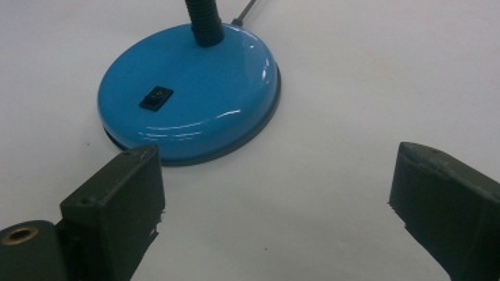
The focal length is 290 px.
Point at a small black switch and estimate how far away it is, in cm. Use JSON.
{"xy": [156, 97], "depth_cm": 20.1}
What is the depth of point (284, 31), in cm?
27.7
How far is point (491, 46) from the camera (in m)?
0.238
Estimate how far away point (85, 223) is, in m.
0.065
